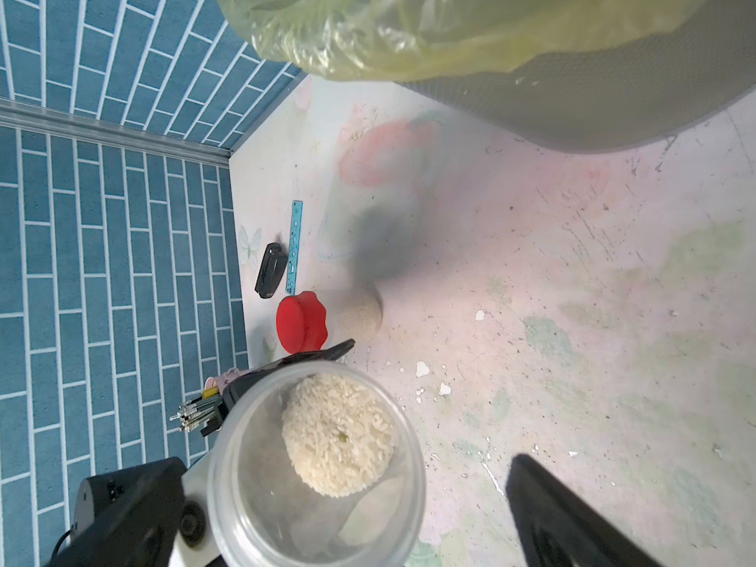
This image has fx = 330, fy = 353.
- Determine the left-right offset of the red cap from the fingertips.
- Left: 4 cm
- my fingertips and the yellow bag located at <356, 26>: how far apart?
- 11 cm
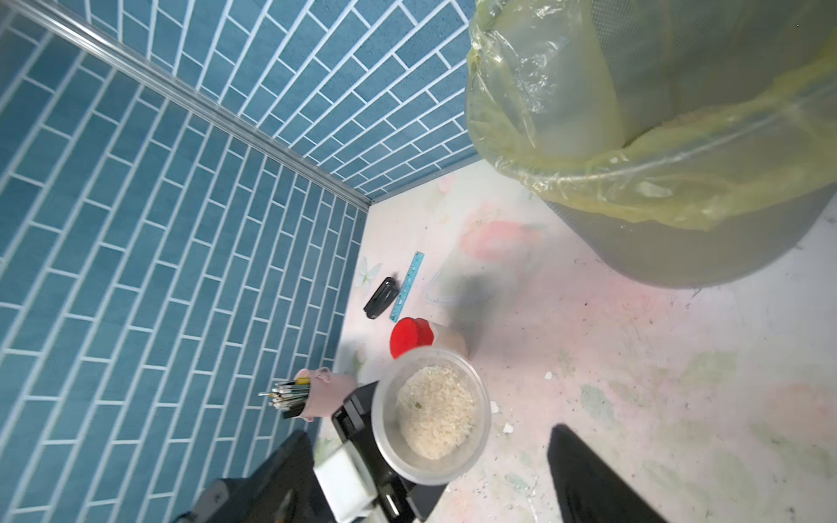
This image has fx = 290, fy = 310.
- Determine the left-right offset of the red cap from the fingertips.
- Left: 2 cm
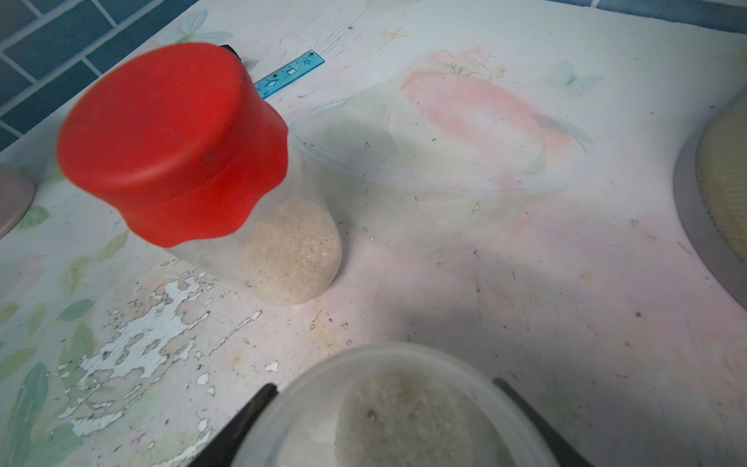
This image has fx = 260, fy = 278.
- Determine the left-right offset of the lid located at <317, 436> from the fingertips.
- Left: 2 cm
